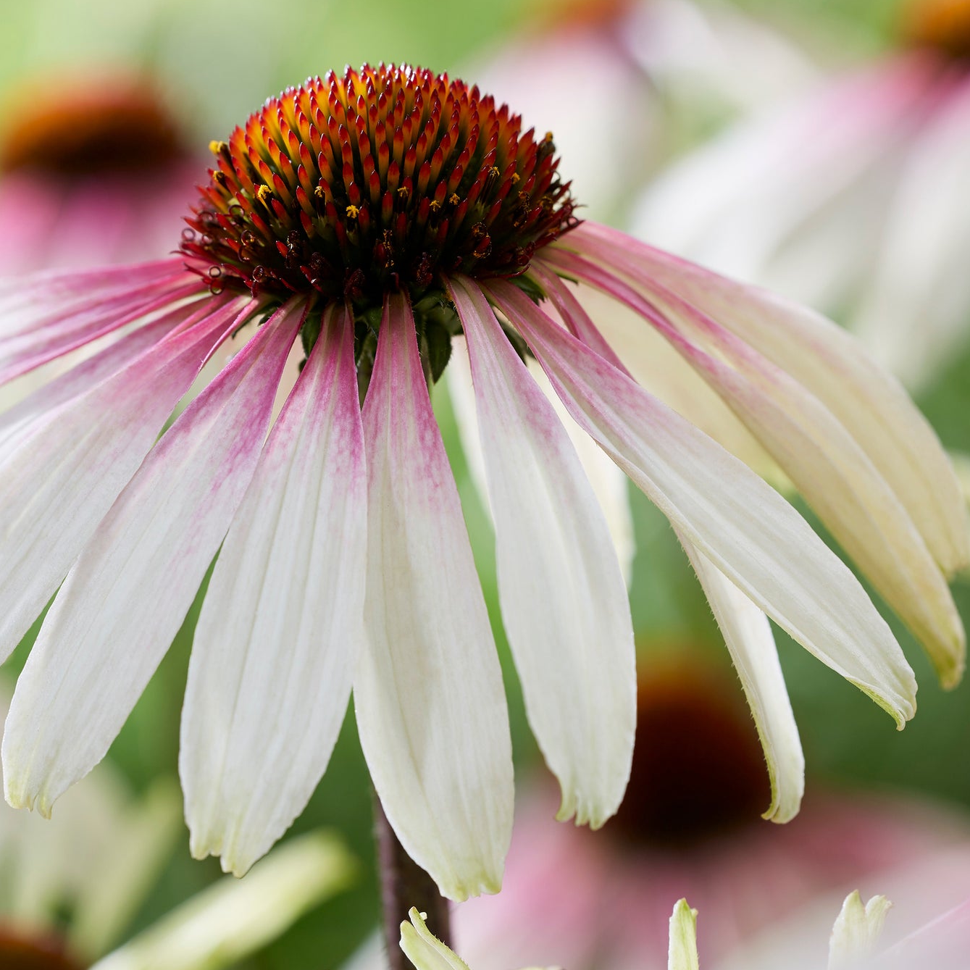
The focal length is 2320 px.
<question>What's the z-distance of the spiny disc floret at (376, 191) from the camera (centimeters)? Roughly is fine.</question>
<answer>19 cm</answer>
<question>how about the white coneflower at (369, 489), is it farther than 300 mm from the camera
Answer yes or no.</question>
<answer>No</answer>
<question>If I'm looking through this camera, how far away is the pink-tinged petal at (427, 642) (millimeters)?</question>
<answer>162 mm</answer>
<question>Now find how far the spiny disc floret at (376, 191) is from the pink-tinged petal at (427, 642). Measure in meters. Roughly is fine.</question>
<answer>0.05 m</answer>
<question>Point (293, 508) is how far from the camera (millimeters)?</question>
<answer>167 mm</answer>
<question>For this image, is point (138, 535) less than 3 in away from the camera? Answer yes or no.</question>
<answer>No</answer>
